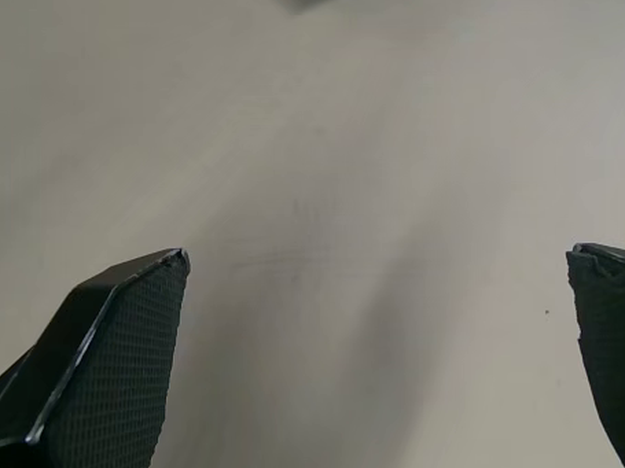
Can you see whether point (622, 273) or point (73, 151) is farther from the camera? Reply in plain English. Answer: Point (73, 151).
closer to camera: point (168, 220) or point (139, 395)? Reply in plain English. Answer: Point (139, 395), I think.
How far would I have to move to get from point (149, 431) to point (253, 218) in a straight line? Reply in plain English. Answer: Estimated: 4.3in.
Depth comparison between point (258, 210) and point (149, 431): which is farther? Reply in plain English. Answer: It's point (258, 210).
Can you estimate how far point (622, 273) is from point (139, 395)? Reply in plain English. Answer: Approximately 2.9in.
How far into the scene is point (253, 218), counting from the camera? Reply in plain English. Answer: The depth is 7.3in.
